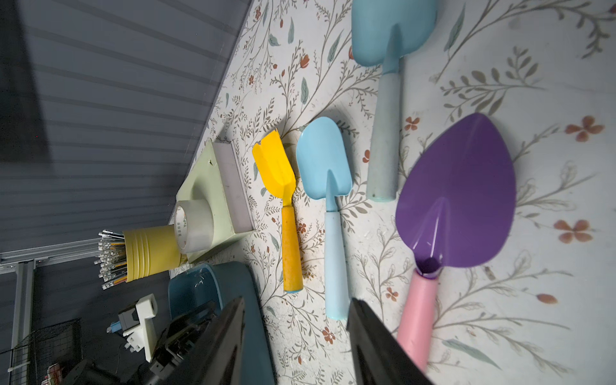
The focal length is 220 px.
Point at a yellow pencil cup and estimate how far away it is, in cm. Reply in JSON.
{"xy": [152, 250], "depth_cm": 51.1}
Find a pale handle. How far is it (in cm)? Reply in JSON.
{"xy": [414, 330], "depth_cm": 16.9}
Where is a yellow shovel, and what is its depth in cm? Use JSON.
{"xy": [268, 153], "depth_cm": 31.4}
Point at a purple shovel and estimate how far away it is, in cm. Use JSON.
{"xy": [456, 203], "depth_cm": 14.7}
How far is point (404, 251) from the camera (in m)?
0.197
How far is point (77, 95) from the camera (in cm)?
40.4
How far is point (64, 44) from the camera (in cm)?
34.1
